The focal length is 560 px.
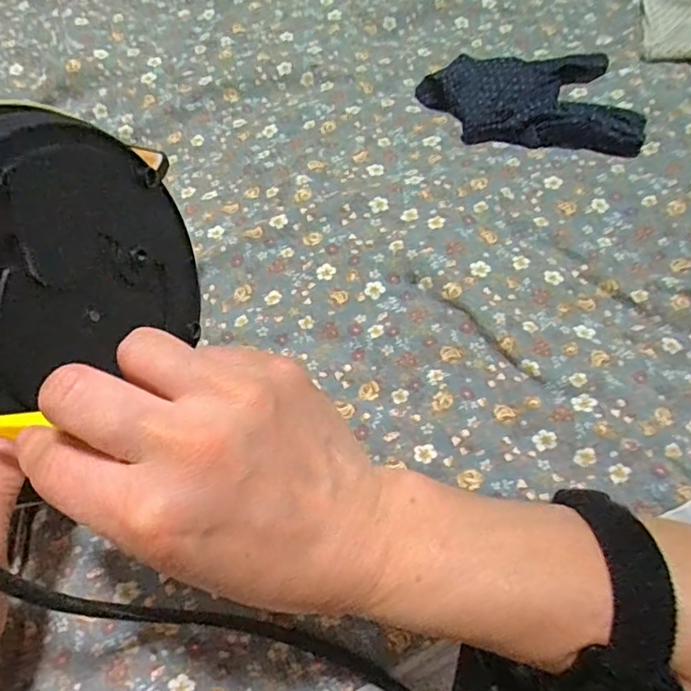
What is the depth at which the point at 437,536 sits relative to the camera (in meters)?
0.192

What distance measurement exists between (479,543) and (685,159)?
1.094 ft

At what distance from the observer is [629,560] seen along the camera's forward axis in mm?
198

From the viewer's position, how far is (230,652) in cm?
27.2

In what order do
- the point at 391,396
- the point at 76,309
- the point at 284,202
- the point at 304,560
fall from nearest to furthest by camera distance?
the point at 304,560 < the point at 76,309 < the point at 391,396 < the point at 284,202

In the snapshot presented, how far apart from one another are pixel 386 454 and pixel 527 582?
5.03 inches

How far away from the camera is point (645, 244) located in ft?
1.186

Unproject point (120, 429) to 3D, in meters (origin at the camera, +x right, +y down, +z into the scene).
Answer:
(-0.066, 0.025, 0.164)

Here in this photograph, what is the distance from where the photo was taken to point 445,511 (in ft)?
0.655

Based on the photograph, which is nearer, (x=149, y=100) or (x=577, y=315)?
(x=577, y=315)

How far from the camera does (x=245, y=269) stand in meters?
0.376

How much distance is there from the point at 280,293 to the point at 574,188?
21.2cm

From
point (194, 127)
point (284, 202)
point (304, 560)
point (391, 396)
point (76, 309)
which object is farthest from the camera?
point (194, 127)

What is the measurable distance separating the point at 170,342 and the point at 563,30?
1.507 ft

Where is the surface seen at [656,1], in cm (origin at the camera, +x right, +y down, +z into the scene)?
(26.5, -29.3, 47.6)

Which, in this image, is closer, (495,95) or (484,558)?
(484,558)

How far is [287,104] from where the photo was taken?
1.497ft

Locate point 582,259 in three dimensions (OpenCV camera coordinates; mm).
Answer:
(151, -55, 357)

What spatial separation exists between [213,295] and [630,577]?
0.286 meters

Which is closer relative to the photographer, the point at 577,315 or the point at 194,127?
the point at 577,315

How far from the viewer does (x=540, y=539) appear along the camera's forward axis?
0.642 feet

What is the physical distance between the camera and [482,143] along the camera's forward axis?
0.408 m

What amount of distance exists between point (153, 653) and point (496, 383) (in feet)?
0.741
